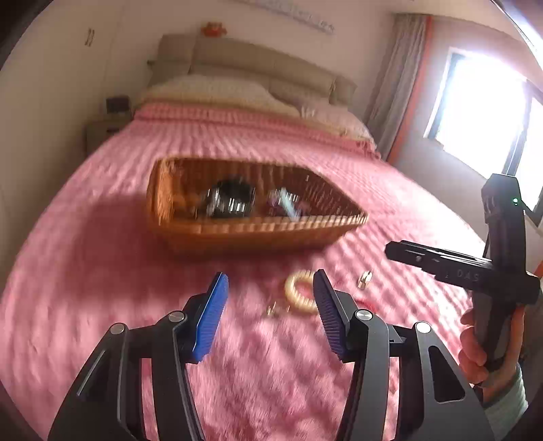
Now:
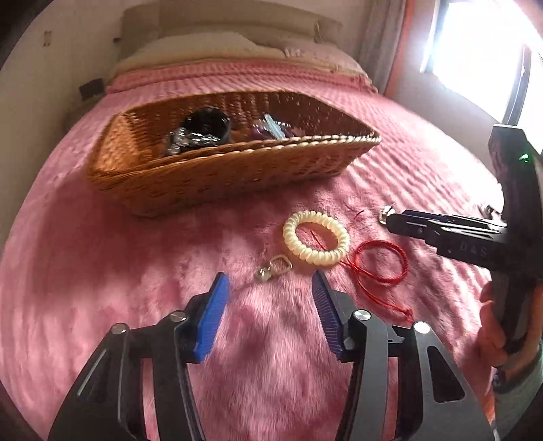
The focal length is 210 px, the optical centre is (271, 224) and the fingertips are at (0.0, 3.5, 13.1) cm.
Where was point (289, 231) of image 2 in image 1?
[289, 285]
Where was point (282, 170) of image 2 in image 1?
[289, 239]
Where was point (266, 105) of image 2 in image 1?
[281, 177]
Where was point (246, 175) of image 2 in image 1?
[262, 241]
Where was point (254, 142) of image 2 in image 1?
[271, 218]
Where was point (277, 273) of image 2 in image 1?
[278, 313]
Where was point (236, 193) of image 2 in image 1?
[252, 251]
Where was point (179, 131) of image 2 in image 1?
[215, 194]
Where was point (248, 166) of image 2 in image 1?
[264, 235]
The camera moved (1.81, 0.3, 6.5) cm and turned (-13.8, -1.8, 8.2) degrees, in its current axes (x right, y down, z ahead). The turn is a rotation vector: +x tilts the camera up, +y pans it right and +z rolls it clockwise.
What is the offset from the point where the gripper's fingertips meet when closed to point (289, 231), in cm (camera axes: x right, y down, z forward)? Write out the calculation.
Match in image 1: (289, 285)
Lens distortion: too large to triangulate
Depth ≈ 16.1 cm
Right of the camera = (x - centre x) * depth / focal length = (289 - 271) * 16.1 / 210 = 1.4 cm
Down from the camera = (y - centre y) * depth / focal length = (231 - 224) * 16.1 / 210 = 0.5 cm
From the fingertips = (right, down, depth) - fingertips = (1.4, 0.5, 16.1) - (0.0, 3.5, 13.1) = (1.4, -3.0, 3.0) cm
Is that point where the fingertips would close? no
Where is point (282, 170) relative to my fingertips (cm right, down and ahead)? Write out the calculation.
Match in image 1: (289, 239)
Lens distortion: too large to triangulate
Depth ≈ 17.4 cm
Right of the camera ≈ 1.0 cm
Down from the camera ≈ -4.6 cm
From the fingertips = (right, down, depth) - fingertips = (1.0, -4.6, 17.4) - (0.0, 3.5, 13.1) = (1.0, -8.1, 4.3) cm
Is that point where the fingertips would close? no
